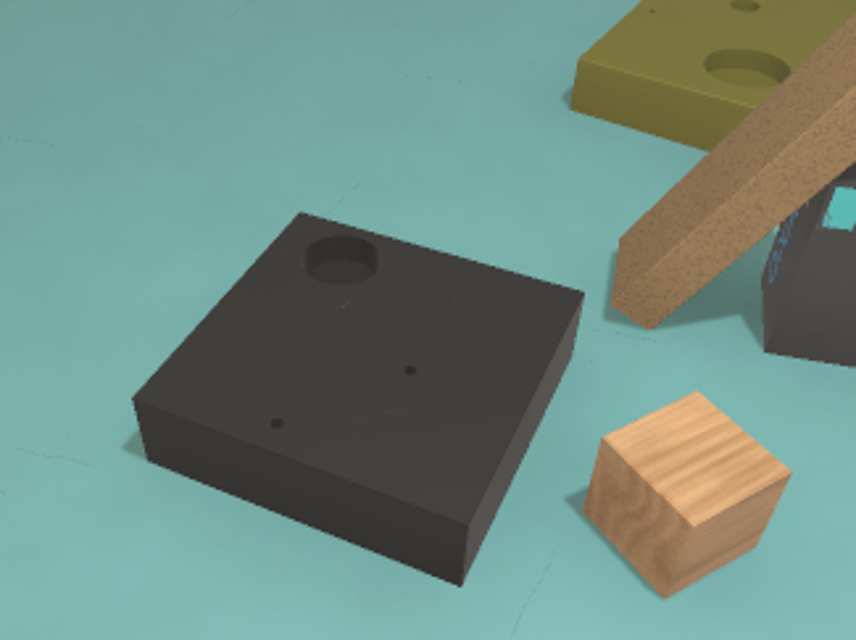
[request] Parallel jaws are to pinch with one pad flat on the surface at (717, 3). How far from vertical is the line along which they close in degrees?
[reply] 1
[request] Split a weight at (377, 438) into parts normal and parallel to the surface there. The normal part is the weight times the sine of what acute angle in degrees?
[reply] 90
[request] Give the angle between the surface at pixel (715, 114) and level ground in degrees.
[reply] 90
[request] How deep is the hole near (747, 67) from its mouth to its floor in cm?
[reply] 1.1
